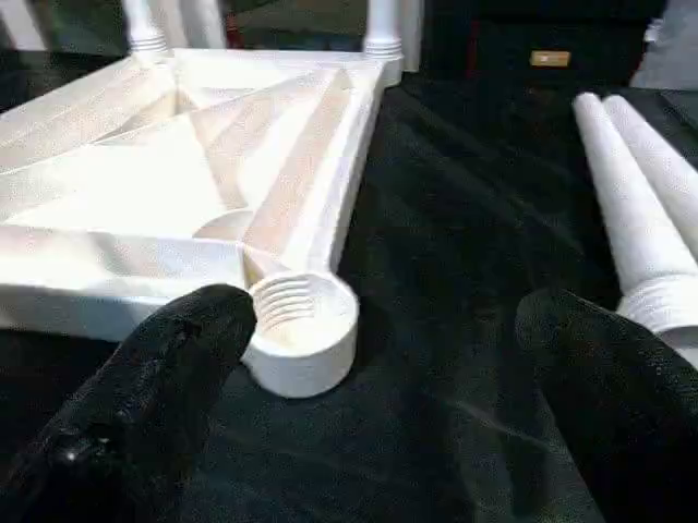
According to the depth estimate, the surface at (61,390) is 201 mm from the camera.
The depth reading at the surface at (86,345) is 223 mm.
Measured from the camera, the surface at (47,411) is 192 mm away.
